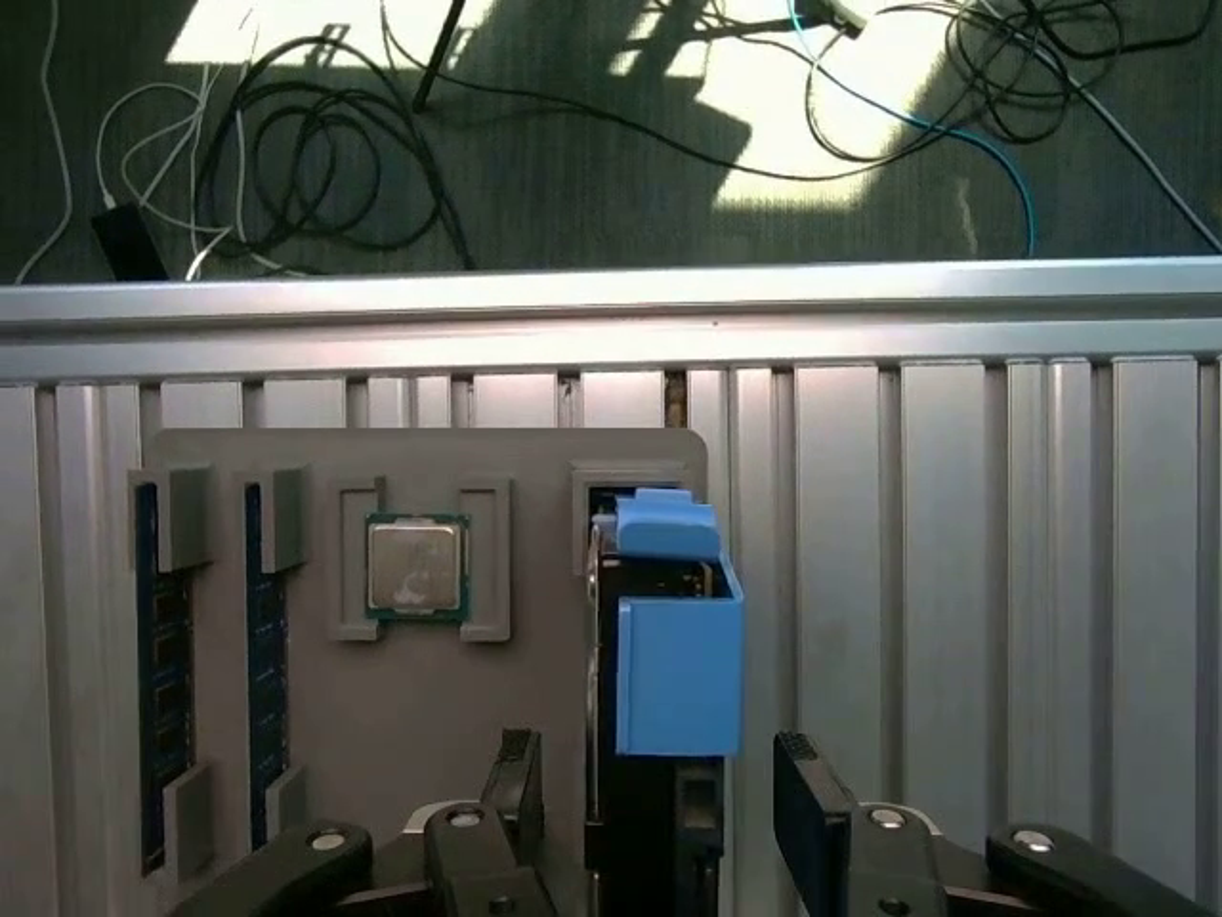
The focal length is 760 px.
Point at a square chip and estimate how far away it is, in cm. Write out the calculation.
Position in the image: (413, 553)
Opposite edges: (415, 617), (417, 516)
Apparent span = √((417 - 415)² + (617 - 516)²) = 101 px
Physical span ≈ 3.6 cm
Depth = focal length × physical span / apparent span = 760 × 3.6 / 101 = 27.1 cm
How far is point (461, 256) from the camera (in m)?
1.120
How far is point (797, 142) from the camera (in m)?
1.107
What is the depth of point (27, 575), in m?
0.286
